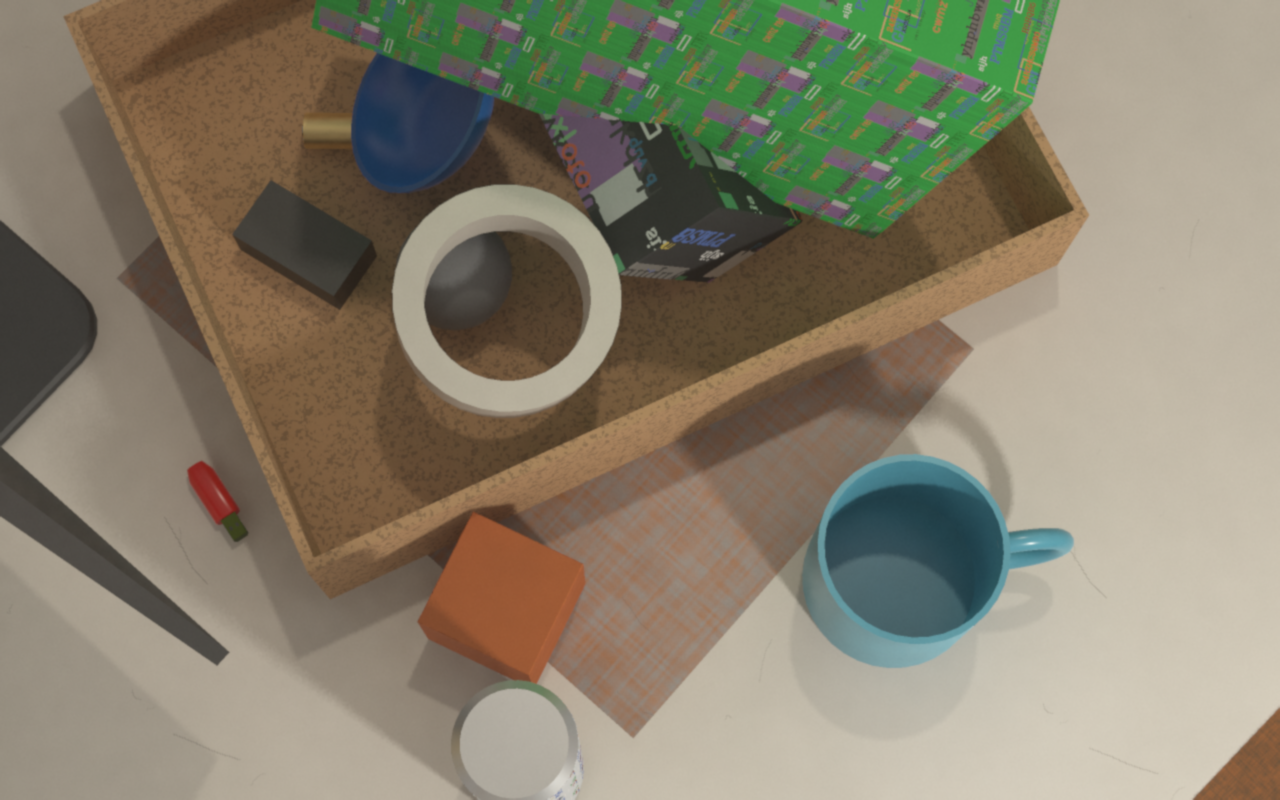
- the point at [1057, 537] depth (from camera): 954 millimetres
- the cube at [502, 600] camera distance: 957 millimetres
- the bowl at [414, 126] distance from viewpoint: 1049 millimetres
